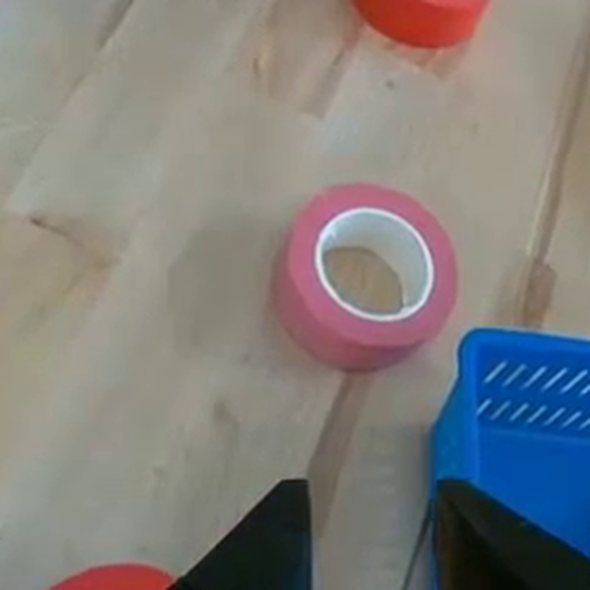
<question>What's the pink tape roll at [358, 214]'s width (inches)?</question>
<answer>around 2.4 inches</answer>
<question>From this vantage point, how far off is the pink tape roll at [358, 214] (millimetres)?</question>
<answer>around 276 millimetres</answer>
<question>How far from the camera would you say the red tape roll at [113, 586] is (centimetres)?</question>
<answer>around 21.5 centimetres</answer>
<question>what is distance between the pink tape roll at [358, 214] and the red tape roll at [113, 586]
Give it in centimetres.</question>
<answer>around 14.8 centimetres</answer>
